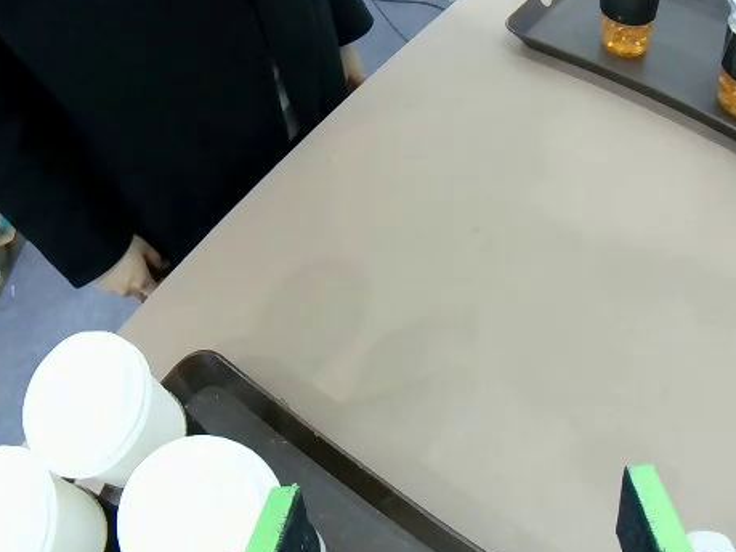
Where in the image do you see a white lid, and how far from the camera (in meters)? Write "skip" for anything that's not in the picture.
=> (193, 514), 0.263m
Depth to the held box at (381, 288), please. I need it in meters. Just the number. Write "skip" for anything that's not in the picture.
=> skip
